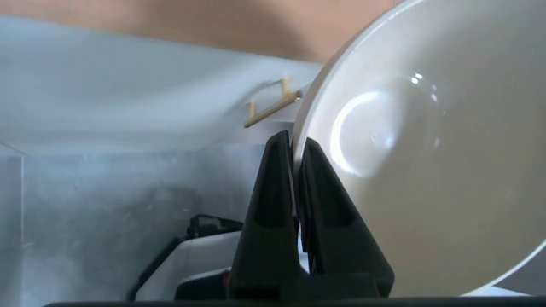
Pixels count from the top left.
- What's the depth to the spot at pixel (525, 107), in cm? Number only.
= 14.9
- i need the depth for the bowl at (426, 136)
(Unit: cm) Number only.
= 17.6
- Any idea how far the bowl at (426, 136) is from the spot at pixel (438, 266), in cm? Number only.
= 7.9
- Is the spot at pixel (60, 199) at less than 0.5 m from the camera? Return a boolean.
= false
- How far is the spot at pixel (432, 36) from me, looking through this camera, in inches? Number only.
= 5.5
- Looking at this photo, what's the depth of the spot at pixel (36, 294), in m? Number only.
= 0.698
